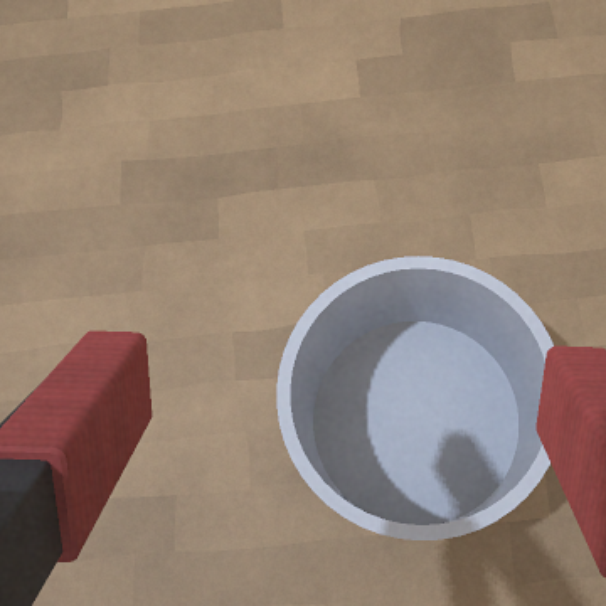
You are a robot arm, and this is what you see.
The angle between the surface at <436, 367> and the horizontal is 0°.
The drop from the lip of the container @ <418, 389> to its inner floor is 0.06 m.
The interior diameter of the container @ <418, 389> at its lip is 0.08 m.
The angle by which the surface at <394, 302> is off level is 89°.
